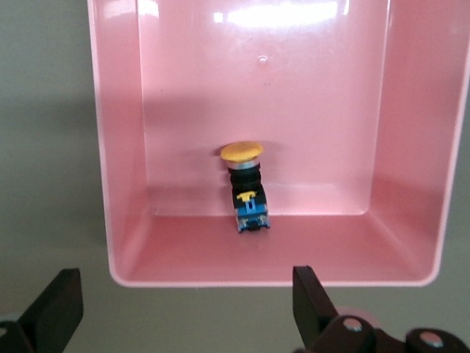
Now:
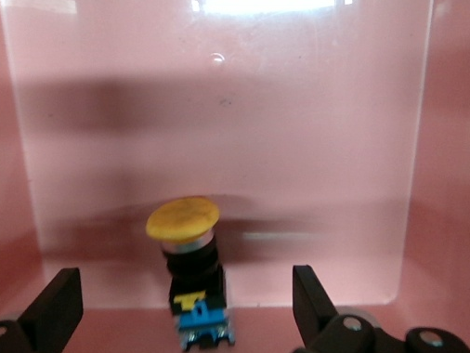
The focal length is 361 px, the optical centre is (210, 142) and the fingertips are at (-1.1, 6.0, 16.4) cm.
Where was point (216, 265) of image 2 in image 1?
[260, 180]
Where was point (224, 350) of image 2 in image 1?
[263, 232]
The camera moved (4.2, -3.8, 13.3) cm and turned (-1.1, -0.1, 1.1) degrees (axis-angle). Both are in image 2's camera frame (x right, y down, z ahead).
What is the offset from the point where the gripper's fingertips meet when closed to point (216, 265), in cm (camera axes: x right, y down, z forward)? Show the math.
In image 1: (260, 180)
Lens distortion: small
Without the rotation = (260, 180) rotated by (1.1, 0.1, -1.1) degrees = (261, 172)
Disparity in y = 172 - 265 = -93 px
Pixels from centre = 172 - 142 = 30 px
Depth = (focal length × move down - pixels from centre × move ahead) / disparity = (361 × (-3.8) - 30 × 13.3) / (-93) = (-1371.8 - 399) / (-93) = -1770.8 / (-93) = 19.0 cm
Right of the camera = (x - centre x) × depth / focal length = (216 - 210) × 19.0 / 361 = 0.3 cm
Down from the camera = (y - centre y) × depth / focal length = (265 - 142) × 19.0 / 361 = 6.5 cm
From the fingertips = (right, down, depth) - fingertips = (0.3, 6.5, 19.0) - (-1.1, 6.0, 16.4) = (1.4, 0.5, 2.6) cm
Between the fingers? no
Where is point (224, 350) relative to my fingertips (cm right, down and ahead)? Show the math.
In image 1: (263, 232)
Lens distortion: small
Without the rotation = (263, 232) rotated by (1.1, 0.1, -1.1) degrees = (265, 224)
Disparity in y = 224 - 350 = -126 px
Pixels from centre = 224 - 142 = 82 px
Depth = (focal length × move down - pixels from centre × move ahead) / disparity = (361 × (-3.8) - 82 × 13.3) / (-126) = (-1371.8 - 1090.6) / (-126) = -2462.4 / (-126) = 19.5 cm
Right of the camera ≈ 0.7 cm
Down from the camera ≈ 11.4 cm
From the fingertips = (right, down, depth) - fingertips = (0.7, 11.4, 19.5) - (-1.1, 6.0, 16.4) = (1.8, 5.4, 3.1) cm
Between the fingers? no
